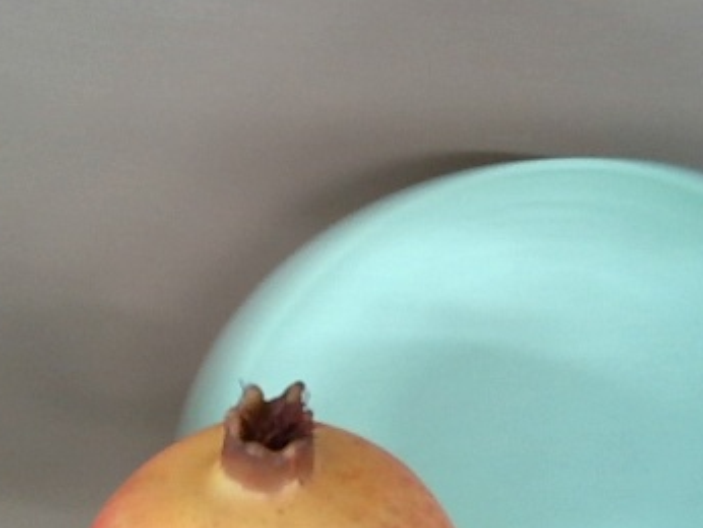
What's the camera depth reading for the surface at (608, 13)? In mm, please.
237
What depth would a depth sensor at the camera report for the green plate near (651, 409)? In mm, please.
267
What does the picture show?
A yellowish-red pomegranate is partly in view at the bottom, in front of a light turquoise round dish on a grey-brown surface.
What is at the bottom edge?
It is the top of a pomegranate.
What is the Euclidean distance between the surface at (608, 13) and the green plate near (651, 409)? In mm, please.
129
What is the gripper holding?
No gripper is visible, so can't tell.
